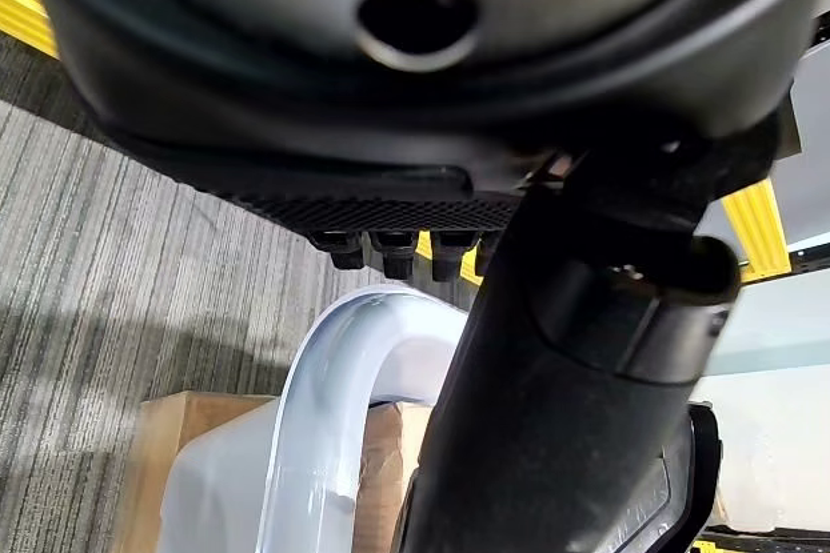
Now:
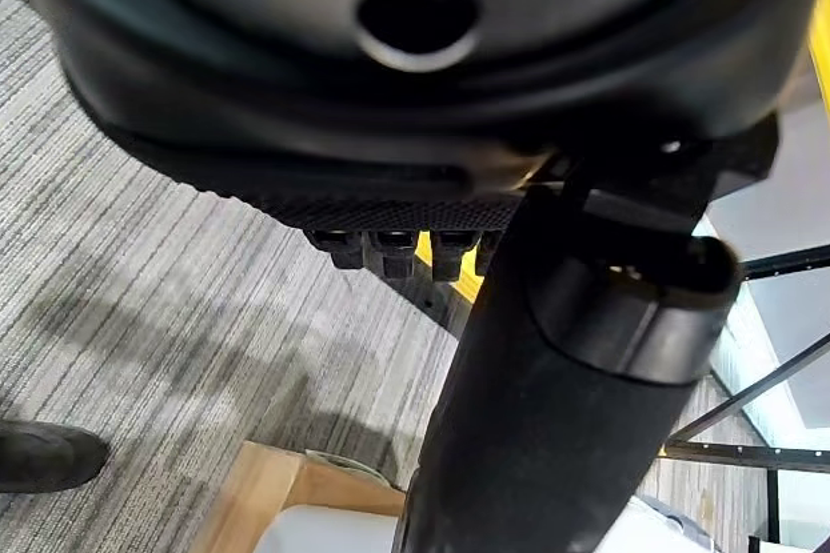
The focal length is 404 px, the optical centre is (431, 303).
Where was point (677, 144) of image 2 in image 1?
on the gripper
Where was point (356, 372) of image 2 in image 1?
[250, 311]
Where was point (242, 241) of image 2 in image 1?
[66, 199]
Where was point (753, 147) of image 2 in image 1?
on the gripper
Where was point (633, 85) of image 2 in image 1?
on the gripper
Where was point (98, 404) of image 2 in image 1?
out of view
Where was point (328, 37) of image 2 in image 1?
on the gripper
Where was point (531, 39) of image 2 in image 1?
on the gripper
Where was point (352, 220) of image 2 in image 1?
on the gripper
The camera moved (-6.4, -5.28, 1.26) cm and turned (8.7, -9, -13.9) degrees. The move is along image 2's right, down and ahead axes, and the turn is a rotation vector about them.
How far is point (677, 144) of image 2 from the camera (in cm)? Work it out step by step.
Same point in image 1: it moves with the camera, so can't triangulate
Depth ≈ 5.4 cm
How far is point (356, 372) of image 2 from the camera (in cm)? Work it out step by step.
Same point in image 1: (250, 311)
Lens distortion: small
Without the rotation = (250, 311) rotated by (-8.7, 9, 13.9) degrees = (316, 336)
Disparity in x = 316 - 356 = -40 px
Pixels from centre = 316 - 431 = -115 px
Depth = (focal length × move right - pixels from centre × move ahead) / disparity = (404 × (-6.4) - (-115) × 1.26) / (-40) = (-2585.6 - (-144.9)) / (-40) = -2440.7 / (-40) = 61.0 cm
